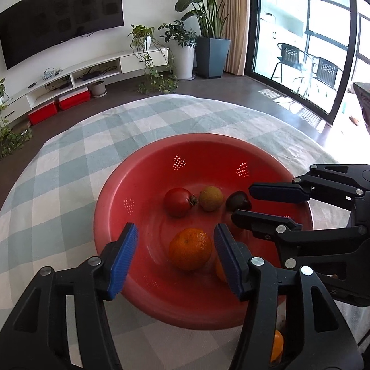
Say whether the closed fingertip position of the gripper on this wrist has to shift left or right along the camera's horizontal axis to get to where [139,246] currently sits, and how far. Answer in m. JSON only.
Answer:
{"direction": "left", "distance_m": 0.036}

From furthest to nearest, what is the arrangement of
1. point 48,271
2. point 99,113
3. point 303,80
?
point 303,80 → point 99,113 → point 48,271

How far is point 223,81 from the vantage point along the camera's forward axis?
6.205ft

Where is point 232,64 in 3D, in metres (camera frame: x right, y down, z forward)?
(0.711, -1.713, 2.020)

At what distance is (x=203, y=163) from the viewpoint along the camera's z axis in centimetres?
21.7

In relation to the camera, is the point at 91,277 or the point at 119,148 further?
the point at 119,148

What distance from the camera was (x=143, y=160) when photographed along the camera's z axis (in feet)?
0.624

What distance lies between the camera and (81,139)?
1.013 feet

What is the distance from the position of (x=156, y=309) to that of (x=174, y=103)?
417mm

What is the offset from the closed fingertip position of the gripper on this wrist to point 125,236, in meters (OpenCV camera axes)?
(-0.028, -0.002, -0.032)

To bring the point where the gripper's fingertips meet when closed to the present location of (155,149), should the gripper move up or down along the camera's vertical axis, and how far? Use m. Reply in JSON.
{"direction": "up", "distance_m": 0.074}

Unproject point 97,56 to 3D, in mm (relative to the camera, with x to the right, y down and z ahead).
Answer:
(-939, -1416, 1373)

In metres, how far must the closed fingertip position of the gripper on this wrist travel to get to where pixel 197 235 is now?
0.035

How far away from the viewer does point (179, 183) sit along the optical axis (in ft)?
0.713

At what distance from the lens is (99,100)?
4.976 feet

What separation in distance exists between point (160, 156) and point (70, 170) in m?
0.173

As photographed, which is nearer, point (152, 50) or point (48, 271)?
point (48, 271)

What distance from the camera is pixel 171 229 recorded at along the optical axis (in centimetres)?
19.2

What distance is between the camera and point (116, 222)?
0.486ft

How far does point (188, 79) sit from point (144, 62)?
23.98 inches

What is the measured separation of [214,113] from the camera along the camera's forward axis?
14.88 inches

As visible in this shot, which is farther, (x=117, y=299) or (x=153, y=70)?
(x=153, y=70)

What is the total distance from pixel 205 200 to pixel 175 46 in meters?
1.988

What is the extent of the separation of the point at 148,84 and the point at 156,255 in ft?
6.166

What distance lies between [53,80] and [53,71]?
0.219 meters

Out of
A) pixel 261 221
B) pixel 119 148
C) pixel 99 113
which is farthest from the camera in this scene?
pixel 99 113

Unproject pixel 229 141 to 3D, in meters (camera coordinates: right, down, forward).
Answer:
(0.056, -0.054, 0.210)
